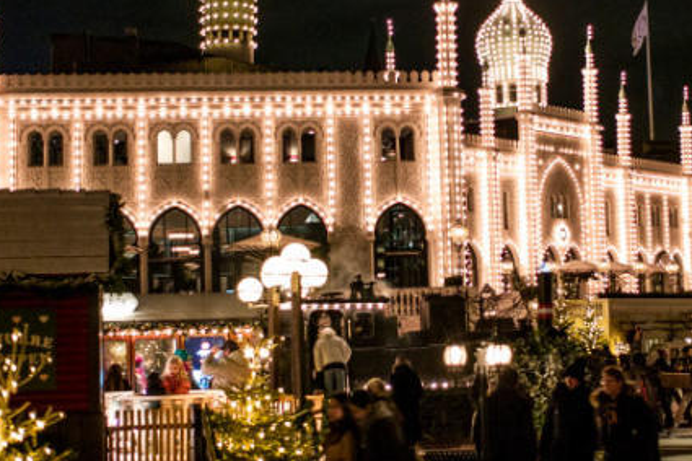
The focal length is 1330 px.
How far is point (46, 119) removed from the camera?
1697 inches

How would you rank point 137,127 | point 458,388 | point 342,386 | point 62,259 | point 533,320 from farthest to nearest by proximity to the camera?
point 137,127, point 533,320, point 458,388, point 342,386, point 62,259

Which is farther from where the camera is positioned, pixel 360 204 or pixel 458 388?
pixel 360 204

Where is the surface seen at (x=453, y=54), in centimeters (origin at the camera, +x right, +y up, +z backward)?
(368, 602, -4520)

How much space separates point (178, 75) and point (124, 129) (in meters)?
2.49

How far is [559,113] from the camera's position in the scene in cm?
5408

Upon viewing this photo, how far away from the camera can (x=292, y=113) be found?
43894mm

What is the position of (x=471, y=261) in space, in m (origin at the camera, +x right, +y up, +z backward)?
(4.65, -1.15, -48.97)

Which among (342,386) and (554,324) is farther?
(554,324)

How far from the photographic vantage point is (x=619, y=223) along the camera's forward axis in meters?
57.7

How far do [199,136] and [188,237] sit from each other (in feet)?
10.8

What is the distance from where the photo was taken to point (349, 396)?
36.7ft

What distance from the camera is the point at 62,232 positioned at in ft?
41.3

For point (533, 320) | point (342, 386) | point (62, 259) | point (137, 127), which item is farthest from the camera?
point (137, 127)

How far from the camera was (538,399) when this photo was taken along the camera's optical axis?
72.5 ft

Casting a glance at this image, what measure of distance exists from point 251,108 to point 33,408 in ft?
106

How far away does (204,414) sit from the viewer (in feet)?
45.6

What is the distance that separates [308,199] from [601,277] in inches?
636

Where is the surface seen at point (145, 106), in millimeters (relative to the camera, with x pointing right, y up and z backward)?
(-6441, 4000, -43328)

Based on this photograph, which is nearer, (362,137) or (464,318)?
(464,318)

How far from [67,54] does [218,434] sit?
4722 cm

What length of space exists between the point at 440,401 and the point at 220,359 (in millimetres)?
5233

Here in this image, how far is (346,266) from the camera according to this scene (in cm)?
4308
